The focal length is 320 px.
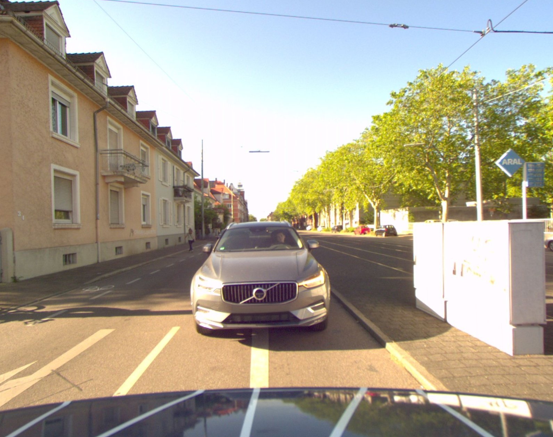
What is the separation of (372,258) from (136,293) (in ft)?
32.8

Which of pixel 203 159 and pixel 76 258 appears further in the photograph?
pixel 203 159

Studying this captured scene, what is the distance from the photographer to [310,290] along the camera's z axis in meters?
4.06

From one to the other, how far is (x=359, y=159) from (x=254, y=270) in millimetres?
44540

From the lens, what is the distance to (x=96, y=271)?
38.8 feet

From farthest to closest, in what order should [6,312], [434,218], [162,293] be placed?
[434,218]
[162,293]
[6,312]

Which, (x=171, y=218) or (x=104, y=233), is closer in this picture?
(x=104, y=233)

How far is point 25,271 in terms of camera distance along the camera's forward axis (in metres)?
9.17

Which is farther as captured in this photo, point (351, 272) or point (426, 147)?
point (426, 147)

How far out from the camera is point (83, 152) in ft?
41.7

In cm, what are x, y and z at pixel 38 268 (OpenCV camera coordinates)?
(-775, 163, 974)

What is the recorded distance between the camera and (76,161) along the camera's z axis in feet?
39.9

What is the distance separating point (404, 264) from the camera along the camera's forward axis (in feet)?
39.5

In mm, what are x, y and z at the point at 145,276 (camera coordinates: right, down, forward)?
(-4769, 2110, 11054)

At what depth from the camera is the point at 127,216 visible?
16.8m

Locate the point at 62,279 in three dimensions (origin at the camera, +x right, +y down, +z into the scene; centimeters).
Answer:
(-709, 202, 991)

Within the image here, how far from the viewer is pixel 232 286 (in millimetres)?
3898

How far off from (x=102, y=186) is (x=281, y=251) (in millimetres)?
11788

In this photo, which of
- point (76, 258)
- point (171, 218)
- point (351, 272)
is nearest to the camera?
point (351, 272)

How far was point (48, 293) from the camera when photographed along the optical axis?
321 inches

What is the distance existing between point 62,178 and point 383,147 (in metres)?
24.0

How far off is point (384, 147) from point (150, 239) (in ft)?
69.5

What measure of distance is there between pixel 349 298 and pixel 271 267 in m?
2.94
